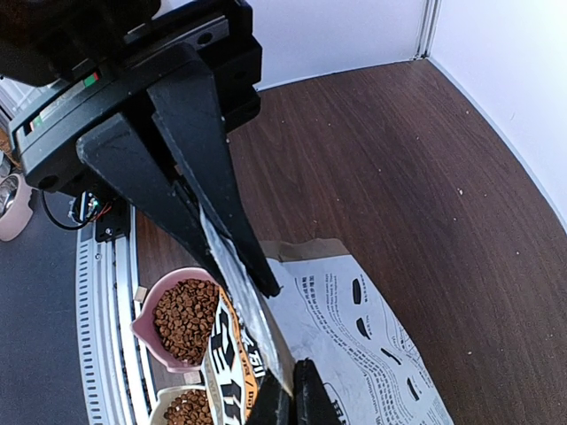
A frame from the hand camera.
Q: Along the approach axis only, how far from the fingertips to the kibble at pixel [186, 310], in meters? Reply in plain English.
A: 0.193 m from the fingertips.
Q: Along the approach axis only, how far from the fingertips to the pink bowl at pixel [143, 327], in meters? Reply in plain English.
A: 0.171 m from the fingertips.
Q: Does the kibble at pixel [186, 310] appear on the right-hand side relative to the gripper? True or false?
A: false
Q: How far left or right of the fingertips is the pink bowl at pixel [143, 327], in meters? Reply in plain English.
A: Probably 0.177 m left.
